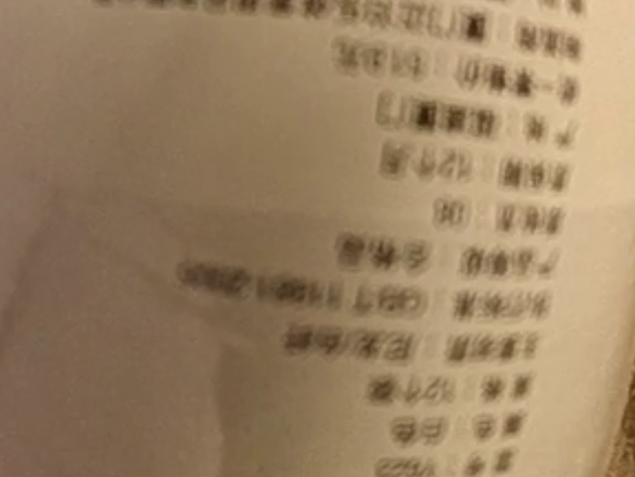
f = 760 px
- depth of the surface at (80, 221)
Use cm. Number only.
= 4.9
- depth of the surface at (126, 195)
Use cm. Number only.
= 4.8
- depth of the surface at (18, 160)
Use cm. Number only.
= 5.0
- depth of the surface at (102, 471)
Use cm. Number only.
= 5.1
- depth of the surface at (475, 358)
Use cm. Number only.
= 5.1
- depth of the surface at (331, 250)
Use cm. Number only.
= 4.7
